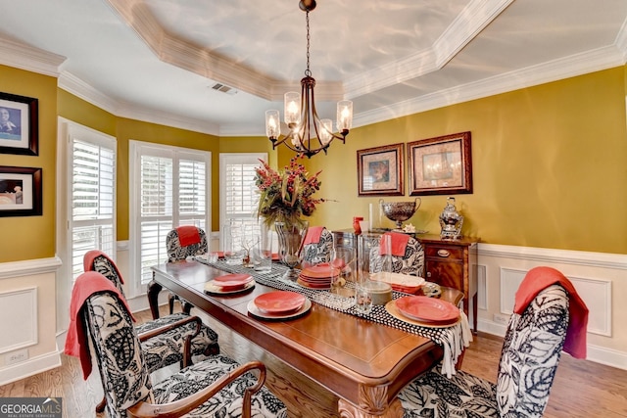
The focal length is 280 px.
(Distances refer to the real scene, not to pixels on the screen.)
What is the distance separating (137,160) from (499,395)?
418 centimetres

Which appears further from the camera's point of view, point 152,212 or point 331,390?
point 152,212

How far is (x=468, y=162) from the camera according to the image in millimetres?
3014

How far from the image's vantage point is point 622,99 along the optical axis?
229cm

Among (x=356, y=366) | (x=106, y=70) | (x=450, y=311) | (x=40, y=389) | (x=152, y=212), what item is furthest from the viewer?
(x=152, y=212)

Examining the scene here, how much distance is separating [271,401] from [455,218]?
2.44 m

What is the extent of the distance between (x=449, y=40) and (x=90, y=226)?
393cm

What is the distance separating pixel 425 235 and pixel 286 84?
236 cm

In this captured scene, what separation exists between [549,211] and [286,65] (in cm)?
290

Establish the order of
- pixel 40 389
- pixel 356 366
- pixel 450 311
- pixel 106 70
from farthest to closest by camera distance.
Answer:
pixel 106 70
pixel 40 389
pixel 450 311
pixel 356 366

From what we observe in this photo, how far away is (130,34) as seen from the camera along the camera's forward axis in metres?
2.11

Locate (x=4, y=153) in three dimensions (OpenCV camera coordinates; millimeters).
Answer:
(-2410, -435, 2188)

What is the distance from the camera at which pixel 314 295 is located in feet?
5.38

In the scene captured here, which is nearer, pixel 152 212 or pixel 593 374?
pixel 593 374

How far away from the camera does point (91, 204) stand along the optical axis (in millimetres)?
3025

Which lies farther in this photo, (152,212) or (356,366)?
(152,212)

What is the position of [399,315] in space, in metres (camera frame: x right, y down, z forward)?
(0.40, 0.49, 1.30)

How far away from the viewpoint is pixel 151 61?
2.48 metres

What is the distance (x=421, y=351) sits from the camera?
1058 mm

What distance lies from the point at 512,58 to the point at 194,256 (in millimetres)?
3474

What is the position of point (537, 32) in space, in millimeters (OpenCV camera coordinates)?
(1706, -1344, 2139)

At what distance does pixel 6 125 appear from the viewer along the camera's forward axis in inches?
86.7

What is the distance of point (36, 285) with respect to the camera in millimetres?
2344
